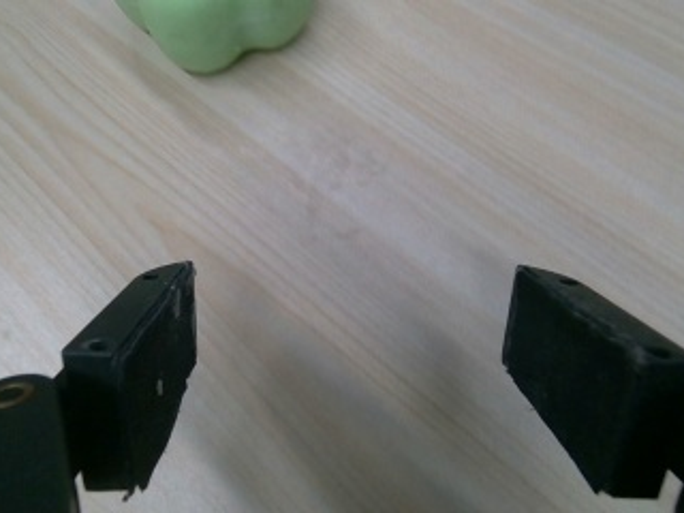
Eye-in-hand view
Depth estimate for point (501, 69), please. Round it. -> From the lens, point (501, 69) is about 0.15m away.
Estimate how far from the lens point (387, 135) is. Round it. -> From the viewpoint of this photo, point (387, 135) is 0.15m away.
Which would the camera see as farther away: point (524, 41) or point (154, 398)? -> Seen from the camera, of point (524, 41) and point (154, 398) the further one is point (524, 41).
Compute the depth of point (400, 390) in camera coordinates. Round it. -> In camera coordinates, point (400, 390) has a depth of 0.12m.
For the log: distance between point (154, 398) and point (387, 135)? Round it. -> A string stretched from point (154, 398) to point (387, 135) would measure 0.10m.
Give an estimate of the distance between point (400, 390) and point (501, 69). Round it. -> The actual distance between point (400, 390) and point (501, 69) is close to 0.11m.
